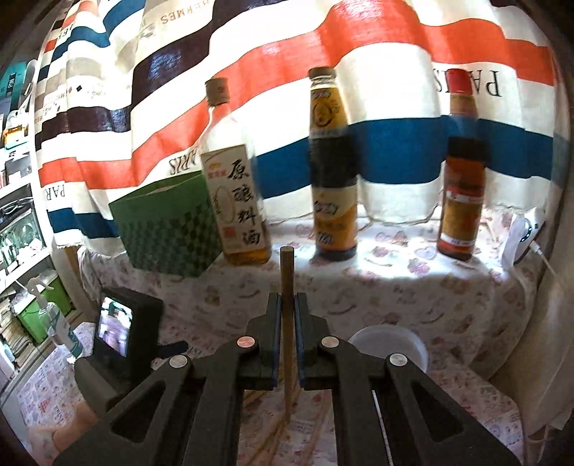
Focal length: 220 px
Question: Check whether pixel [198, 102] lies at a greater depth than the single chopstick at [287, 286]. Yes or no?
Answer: yes

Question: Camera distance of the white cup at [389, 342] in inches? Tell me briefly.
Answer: Around 8.8 in.

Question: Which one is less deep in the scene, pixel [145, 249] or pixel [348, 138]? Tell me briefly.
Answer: pixel [348, 138]

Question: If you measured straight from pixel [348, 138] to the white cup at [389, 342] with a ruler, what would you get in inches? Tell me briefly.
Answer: My estimate is 9.5 in.

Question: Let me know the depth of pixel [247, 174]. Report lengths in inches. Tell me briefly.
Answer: It's roughly 9.8 in from the lens.

